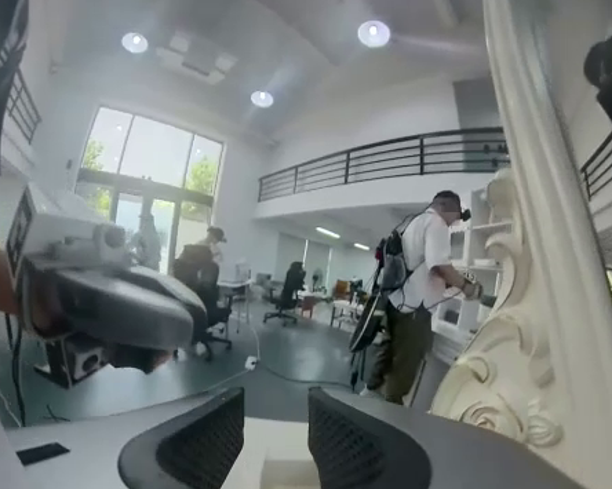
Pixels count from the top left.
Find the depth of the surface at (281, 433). It's about 28.0 centimetres away.
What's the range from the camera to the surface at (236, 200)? Roughly 548.1 centimetres from the viewpoint.
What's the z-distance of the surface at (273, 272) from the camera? Roughly 601.7 centimetres from the viewpoint.
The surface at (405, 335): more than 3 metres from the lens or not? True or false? False.
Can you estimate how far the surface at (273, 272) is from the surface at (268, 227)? Best guess: 131.3 centimetres.
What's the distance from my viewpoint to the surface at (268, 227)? Roughly 615.6 centimetres.
